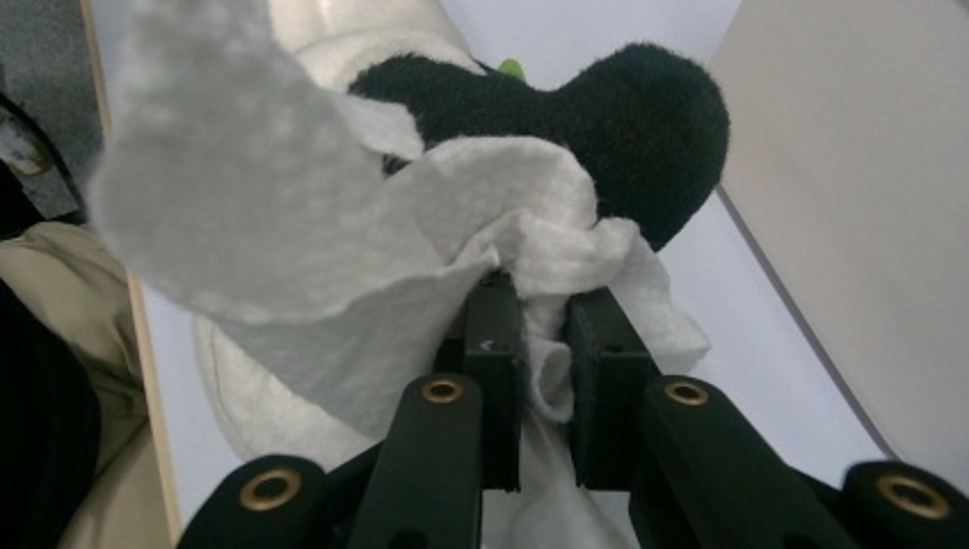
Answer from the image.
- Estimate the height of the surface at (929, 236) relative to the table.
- ~0.086 m.
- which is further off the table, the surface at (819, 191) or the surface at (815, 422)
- The surface at (819, 191).
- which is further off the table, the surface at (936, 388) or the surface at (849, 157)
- The surface at (849, 157).
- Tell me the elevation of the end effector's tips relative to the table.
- ~0.131 m.
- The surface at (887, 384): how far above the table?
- ~0.029 m.
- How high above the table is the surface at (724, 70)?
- ~0.054 m.
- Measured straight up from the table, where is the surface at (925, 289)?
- ~0.072 m.
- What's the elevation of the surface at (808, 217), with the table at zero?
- ~0.046 m.
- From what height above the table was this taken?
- ~0.234 m.
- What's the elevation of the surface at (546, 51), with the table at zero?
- ~0.000 m.
